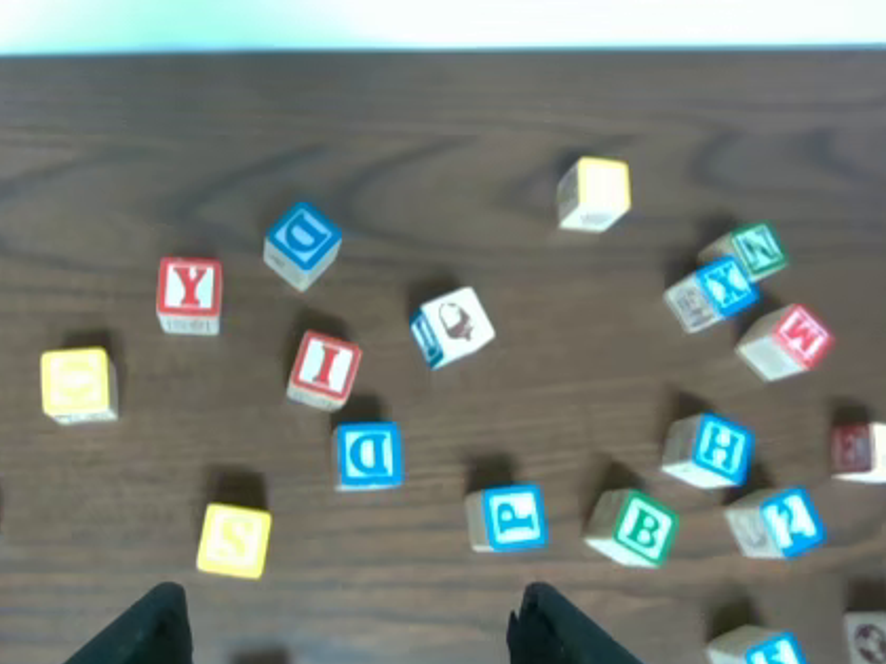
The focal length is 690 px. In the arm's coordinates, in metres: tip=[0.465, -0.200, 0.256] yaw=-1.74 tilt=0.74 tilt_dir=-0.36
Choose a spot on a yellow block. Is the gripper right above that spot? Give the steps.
Yellow block: pixel (237, 530)
Going straight down, the gripper lands at: (255, 581)
Gap right in the picture: about -0.010 m
Gap up in the picture: about 0.023 m
Picture right, in the arm's axes = (cos(yaw), sin(yaw)) = (cos(-1.74), sin(-1.74)) = (-0.168, -0.986)
Picture up, in the arm's axes = (-sin(yaw), cos(yaw)) = (0.986, -0.168)
Move = gap right * picture right + gap up * picture up = -0.010 * (-0.168, -0.986) + 0.023 * (0.986, -0.168) = (0.024, 0.006) m
Goal = tip + move = (0.465, -0.200) + (0.024, 0.006) = (0.489, -0.194) m
Distance to move = sqrt(0.024^2 + 0.006^2) = 0.025 m
Lined up (within 0.02 m)? 0.025 >= 0.02, so no
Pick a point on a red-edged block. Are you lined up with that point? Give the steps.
Red-edged block: pixel (188, 275)
Going straight down, the gripper lands at: (255, 581)
Gap right in the picture: about -0.040 m
Gap up in the picture: about 0.146 m
Picture right, in the arm's axes = (cos(yaw), sin(yaw)) = (cos(-1.74), sin(-1.74)) = (-0.168, -0.986)
Picture up, in the arm's axes = (-sin(yaw), cos(yaw)) = (0.986, -0.168)
Move = gap right * picture right + gap up * picture up = -0.040 * (-0.168, -0.986) + 0.146 * (0.986, -0.168) = (0.151, 0.015) m
Goal = tip + move = (0.465, -0.200) + (0.151, 0.015) = (0.616, -0.185) m
Distance to move = sqrt(0.151^2 + 0.015^2) = 0.152 m
Lined up (within 0.02 m)? 0.152 >= 0.02, so no
